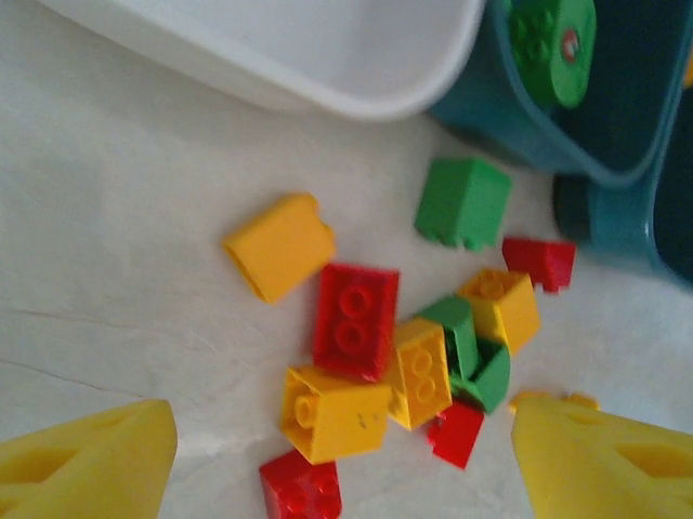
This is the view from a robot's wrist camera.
To reach the red lego seen at 357,305, the green brick seen at 466,195 would have to move horizontally in the image, toward the left.
Sliding the small green lego seen at 487,386 over to the green brick seen at 466,195 would move it in the image in this vertical direction: up.
The side of the image the small green lego seen at 487,386 must move toward to reach the red lego seen at 357,305 is the left.
Toward the red lego seen at 357,305, the small green lego seen at 487,386 must move in the image in this vertical direction: up.
